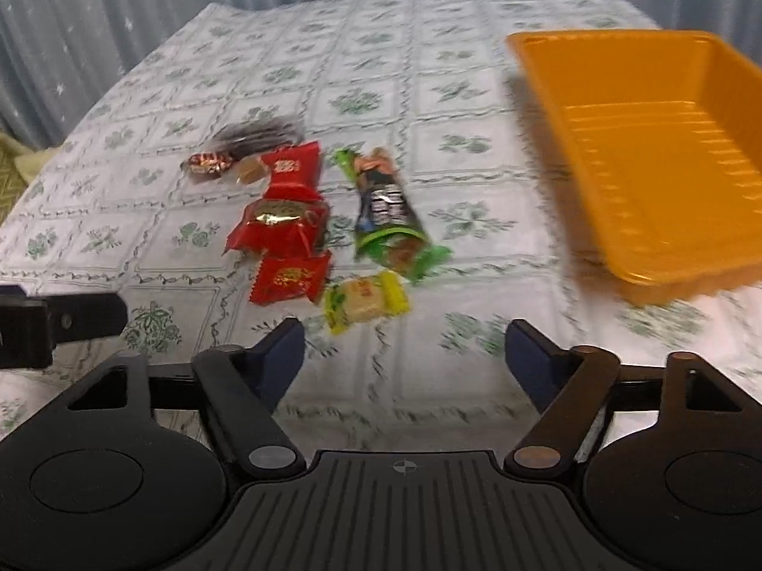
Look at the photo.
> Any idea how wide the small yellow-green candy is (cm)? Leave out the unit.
2.5
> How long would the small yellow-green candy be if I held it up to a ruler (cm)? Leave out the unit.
4.8
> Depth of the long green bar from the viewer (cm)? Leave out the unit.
28.3
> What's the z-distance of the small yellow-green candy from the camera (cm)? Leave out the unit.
24.0
